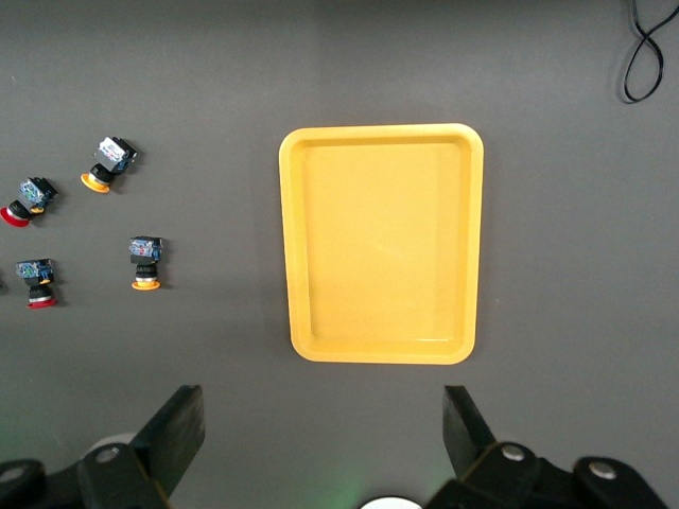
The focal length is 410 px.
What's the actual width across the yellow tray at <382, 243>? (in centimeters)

26.7 centimeters

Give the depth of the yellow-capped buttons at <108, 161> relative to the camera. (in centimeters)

57.9 centimeters

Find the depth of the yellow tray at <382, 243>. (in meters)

0.587 meters

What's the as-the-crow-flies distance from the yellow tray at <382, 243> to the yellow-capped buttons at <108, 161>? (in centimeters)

40.6 centimeters

